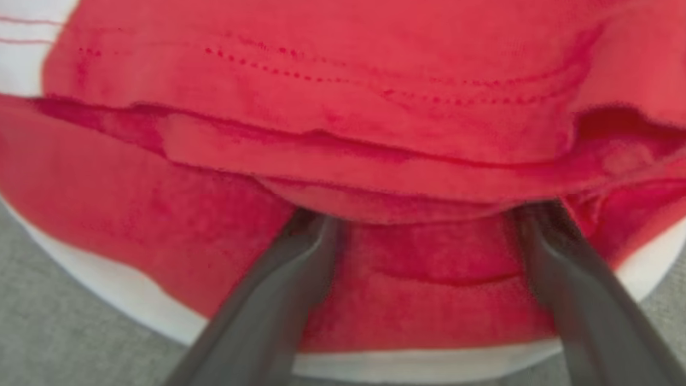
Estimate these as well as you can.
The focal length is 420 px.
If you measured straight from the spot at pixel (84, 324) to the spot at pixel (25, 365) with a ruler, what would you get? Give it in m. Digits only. 0.012
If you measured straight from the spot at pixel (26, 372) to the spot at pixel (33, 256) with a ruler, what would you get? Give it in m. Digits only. 0.020
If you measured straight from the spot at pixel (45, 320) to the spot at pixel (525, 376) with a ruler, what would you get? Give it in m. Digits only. 0.086
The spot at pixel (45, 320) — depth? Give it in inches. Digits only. 3.3
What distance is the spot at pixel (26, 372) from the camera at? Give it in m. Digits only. 0.083
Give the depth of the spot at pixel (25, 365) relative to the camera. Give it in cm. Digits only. 8.3
